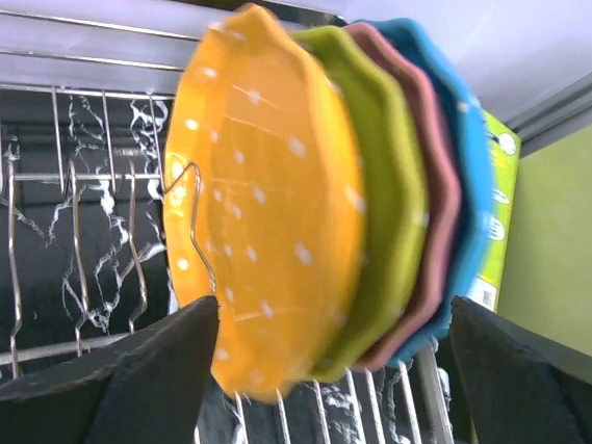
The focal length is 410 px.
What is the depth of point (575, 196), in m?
0.343
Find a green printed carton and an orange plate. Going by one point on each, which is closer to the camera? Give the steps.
Green printed carton: at (505, 142), depth ~ 39.4 cm
Orange plate: at (260, 119), depth ~ 20.2 cm
Compare the depths: 20.2 < 39.4
Answer: orange plate
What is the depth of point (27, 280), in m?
0.258
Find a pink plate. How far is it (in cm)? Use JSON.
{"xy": [431, 124], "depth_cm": 16.9}
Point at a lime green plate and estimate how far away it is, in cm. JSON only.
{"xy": [393, 172], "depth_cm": 16.5}
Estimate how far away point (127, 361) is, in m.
0.089
